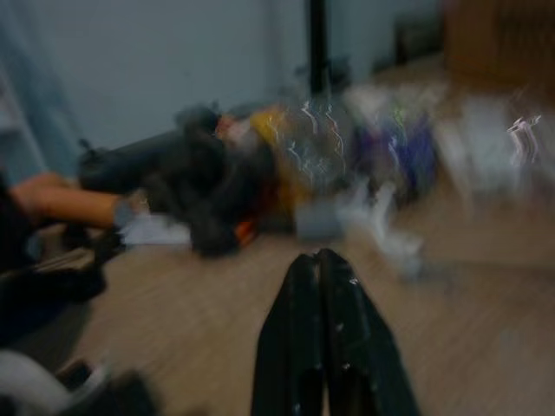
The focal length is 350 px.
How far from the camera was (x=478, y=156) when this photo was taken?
0.994 ft

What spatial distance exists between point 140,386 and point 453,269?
0.200 meters

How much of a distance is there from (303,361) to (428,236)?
0.223m

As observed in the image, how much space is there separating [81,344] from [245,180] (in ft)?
0.485

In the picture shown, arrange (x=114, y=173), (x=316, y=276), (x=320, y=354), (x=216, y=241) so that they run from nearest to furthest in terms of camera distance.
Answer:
(x=320, y=354), (x=316, y=276), (x=216, y=241), (x=114, y=173)

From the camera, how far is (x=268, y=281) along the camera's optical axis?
0.790 ft

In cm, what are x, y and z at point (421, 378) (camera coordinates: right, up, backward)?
(6.9, -8.6, -17.1)

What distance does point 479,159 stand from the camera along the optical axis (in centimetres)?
29.9

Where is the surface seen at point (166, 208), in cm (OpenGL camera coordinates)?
(-9.8, -0.2, -29.3)

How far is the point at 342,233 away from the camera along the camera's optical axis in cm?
27.0

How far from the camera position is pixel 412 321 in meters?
0.200

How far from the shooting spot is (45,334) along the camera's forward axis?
21.6 cm

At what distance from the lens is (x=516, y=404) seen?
156 millimetres

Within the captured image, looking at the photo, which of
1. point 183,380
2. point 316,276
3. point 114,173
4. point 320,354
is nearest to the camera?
point 320,354

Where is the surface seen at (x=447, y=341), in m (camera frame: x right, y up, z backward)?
(0.089, -0.073, -0.187)

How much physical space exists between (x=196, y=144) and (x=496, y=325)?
0.763 ft

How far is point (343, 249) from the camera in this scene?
0.849 feet

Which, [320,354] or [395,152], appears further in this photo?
[395,152]

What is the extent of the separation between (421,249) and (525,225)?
8.6cm

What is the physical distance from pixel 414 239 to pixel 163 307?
0.184 meters

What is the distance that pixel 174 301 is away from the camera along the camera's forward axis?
0.232m

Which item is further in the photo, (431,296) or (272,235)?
(272,235)

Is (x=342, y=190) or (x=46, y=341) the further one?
(x=342, y=190)
